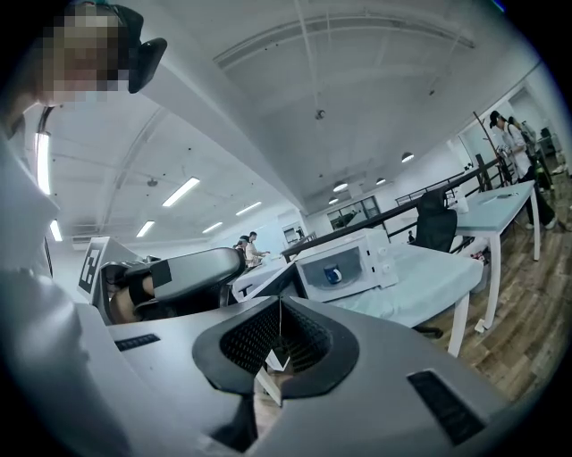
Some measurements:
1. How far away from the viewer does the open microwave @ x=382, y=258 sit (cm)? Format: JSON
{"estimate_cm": 47.9}
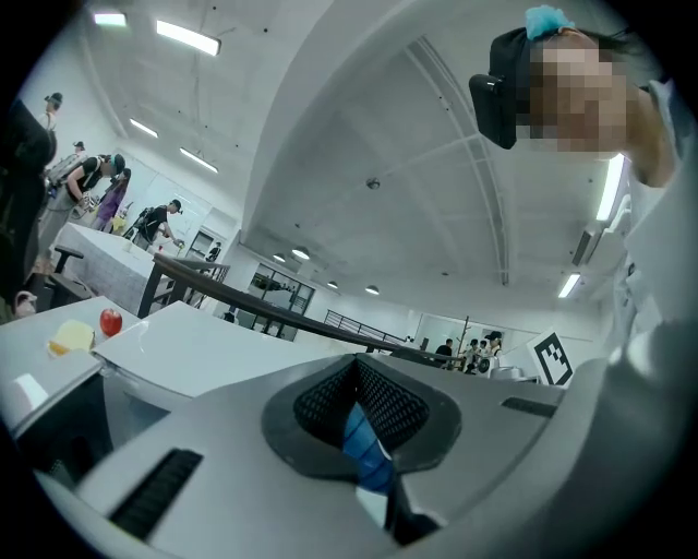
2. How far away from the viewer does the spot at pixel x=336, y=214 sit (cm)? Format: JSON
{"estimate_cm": 377.7}
